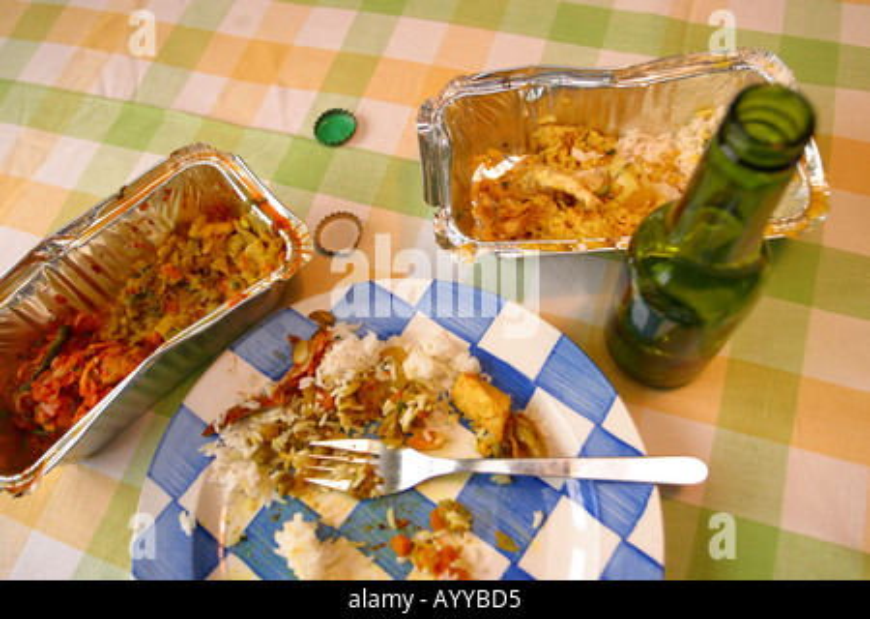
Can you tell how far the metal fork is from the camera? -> 13.1 in
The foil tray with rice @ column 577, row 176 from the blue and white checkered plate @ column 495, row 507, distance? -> 7.3 in
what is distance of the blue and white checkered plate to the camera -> 13.0 in
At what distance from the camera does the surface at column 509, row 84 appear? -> 15.7 in
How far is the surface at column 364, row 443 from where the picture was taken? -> 13.6 in
